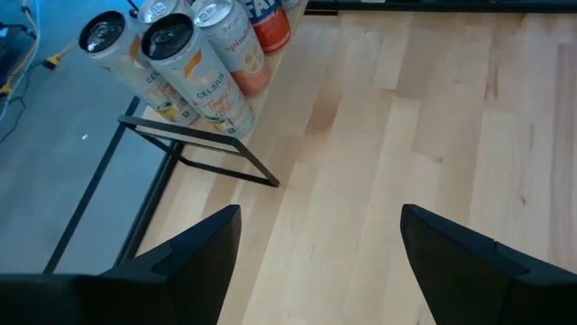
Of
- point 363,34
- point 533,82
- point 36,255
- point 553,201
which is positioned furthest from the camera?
point 36,255

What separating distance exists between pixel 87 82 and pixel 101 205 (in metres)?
1.060

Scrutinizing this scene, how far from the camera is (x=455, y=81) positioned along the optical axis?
1.640 ft

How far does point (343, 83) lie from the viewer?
55.7 cm

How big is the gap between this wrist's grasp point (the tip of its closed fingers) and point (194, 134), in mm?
301

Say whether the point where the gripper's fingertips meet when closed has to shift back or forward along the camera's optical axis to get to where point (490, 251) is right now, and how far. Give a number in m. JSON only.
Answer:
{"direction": "back", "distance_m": 0.042}

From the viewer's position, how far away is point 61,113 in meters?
2.093

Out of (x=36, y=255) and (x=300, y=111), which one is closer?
(x=300, y=111)

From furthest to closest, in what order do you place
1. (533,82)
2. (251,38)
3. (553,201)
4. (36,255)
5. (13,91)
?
(13,91), (36,255), (533,82), (553,201), (251,38)

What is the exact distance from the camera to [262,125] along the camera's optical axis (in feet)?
1.866

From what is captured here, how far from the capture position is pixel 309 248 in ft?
1.510

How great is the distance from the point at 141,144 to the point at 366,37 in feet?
5.278

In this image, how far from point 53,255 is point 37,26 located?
213.1 centimetres

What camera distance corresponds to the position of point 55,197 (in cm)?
179.7

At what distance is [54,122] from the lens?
6.799 feet

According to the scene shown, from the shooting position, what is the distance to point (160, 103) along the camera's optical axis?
36.7 cm

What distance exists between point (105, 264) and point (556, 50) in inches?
74.75

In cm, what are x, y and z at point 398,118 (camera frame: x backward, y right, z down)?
(-50.2, 18.4, -8.1)

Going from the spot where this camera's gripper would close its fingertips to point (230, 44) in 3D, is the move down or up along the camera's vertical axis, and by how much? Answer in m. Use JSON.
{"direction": "up", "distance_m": 0.154}

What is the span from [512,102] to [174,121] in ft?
1.709

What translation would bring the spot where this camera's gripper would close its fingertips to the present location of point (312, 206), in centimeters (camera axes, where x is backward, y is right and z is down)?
(-37.5, 2.5, 4.8)

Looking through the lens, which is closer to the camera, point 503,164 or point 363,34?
point 503,164

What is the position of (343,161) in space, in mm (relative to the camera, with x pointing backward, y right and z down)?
(-500, 89, -8)

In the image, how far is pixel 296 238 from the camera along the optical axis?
0.472m

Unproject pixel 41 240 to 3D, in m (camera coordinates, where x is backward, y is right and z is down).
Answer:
(-1.694, -1.468, 0.440)

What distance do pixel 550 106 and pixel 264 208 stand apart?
1.572 ft

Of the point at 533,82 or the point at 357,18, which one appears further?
the point at 357,18
